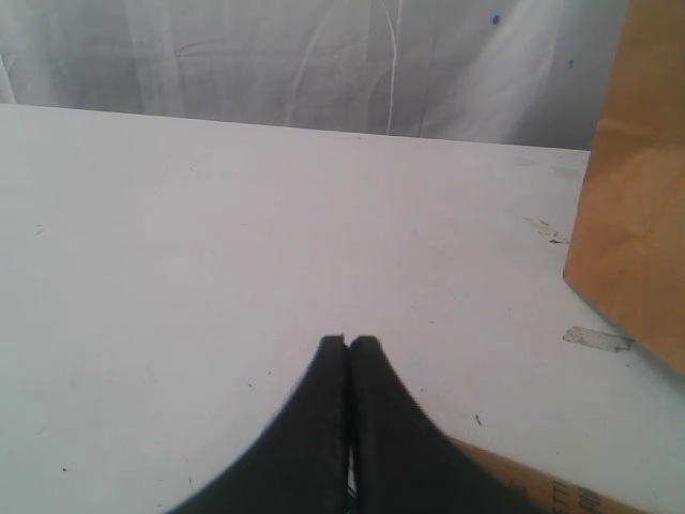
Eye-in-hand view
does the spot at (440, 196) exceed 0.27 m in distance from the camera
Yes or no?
yes
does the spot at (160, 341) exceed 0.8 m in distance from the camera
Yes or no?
no
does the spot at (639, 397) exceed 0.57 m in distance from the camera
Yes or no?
no
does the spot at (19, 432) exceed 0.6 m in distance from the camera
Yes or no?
no
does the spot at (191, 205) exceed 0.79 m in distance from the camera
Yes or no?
no
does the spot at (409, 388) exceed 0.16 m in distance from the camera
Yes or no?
yes
